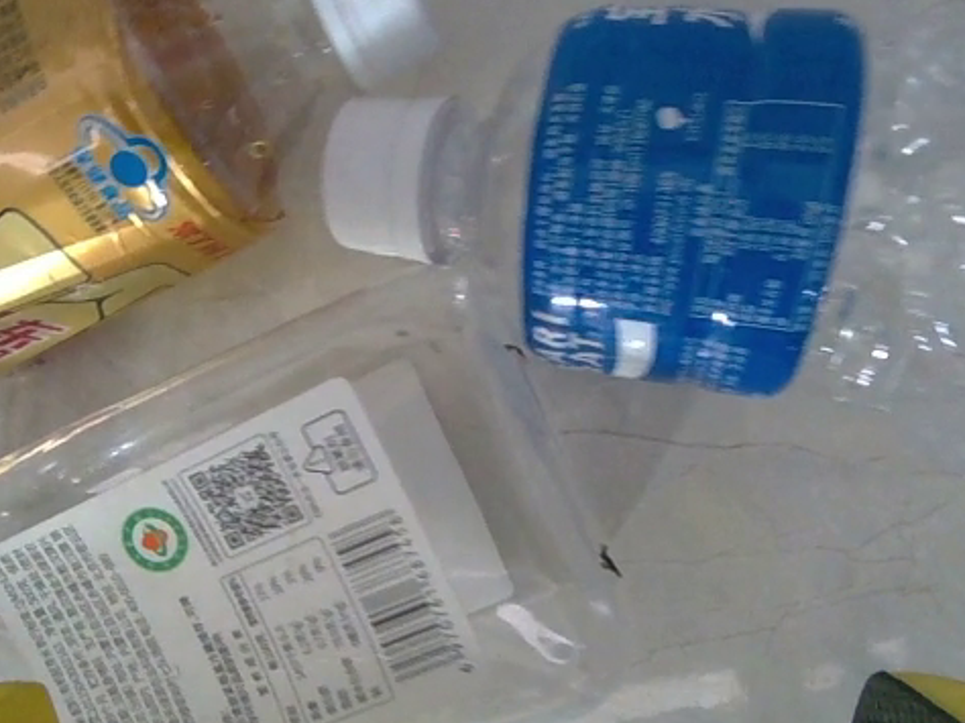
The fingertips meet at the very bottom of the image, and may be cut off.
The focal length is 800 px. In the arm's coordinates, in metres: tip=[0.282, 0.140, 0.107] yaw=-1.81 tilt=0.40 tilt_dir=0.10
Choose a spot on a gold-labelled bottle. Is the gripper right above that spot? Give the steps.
Gold-labelled bottle: pixel (25, 90)
Where the gripper would land: (490, 598)
Error right in the image ≈ -0.071 m
Error up in the image ≈ 0.085 m
Image right, in the arm's axes = (cos(yaw), sin(yaw)) = (cos(-1.81), sin(-1.81)) = (-0.237, -0.972)
Image up, in the arm's axes = (-sin(yaw), cos(yaw)) = (0.972, -0.237)
Move = error right × image right + error up × image up = -0.071 × (-0.237, -0.972) + 0.085 × (0.972, -0.237) = (0.099, 0.049) m
Goal = tip + move = (0.282, 0.140) + (0.099, 0.049) = (0.381, 0.189) m
Length of the move = √(0.099² + 0.049²) = 0.110 m
Lined up (within 0.02 m)? 0.110 ≥ 0.02, so no
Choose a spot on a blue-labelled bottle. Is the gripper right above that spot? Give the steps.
Blue-labelled bottle: pixel (697, 192)
Where the gripper would land: (490, 598)
Error right in the image ≈ 0.031 m
Error up in the image ≈ 0.065 m
Image right, in the arm's axes = (cos(yaw), sin(yaw)) = (cos(-1.81), sin(-1.81)) = (-0.237, -0.972)
Image up, in the arm's axes = (-sin(yaw), cos(yaw)) = (0.972, -0.237)
Move = error right × image right + error up × image up = 0.031 × (-0.237, -0.972) + 0.065 × (0.972, -0.237) = (0.056, -0.046) m
Goal = tip + move = (0.282, 0.140) + (0.056, -0.046) = (0.338, 0.094) m
Length of the move = √(0.056² + (-0.046)²) = 0.072 m
Lined up (within 0.02 m)? 0.072 ≥ 0.02, so no
